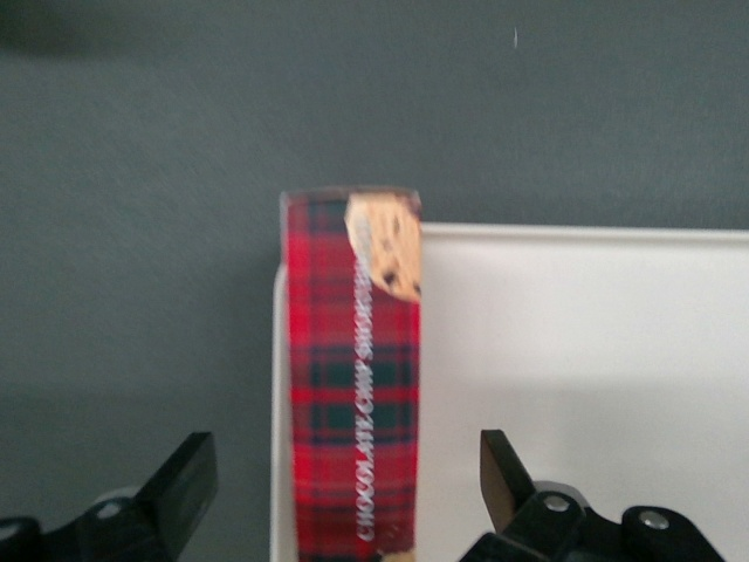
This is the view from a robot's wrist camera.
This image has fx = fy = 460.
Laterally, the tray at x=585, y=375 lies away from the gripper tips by twelve centimetres right.
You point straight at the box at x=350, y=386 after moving zero centimetres right and three centimetres up.
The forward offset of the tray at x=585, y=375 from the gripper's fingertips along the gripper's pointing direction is seven centimetres.
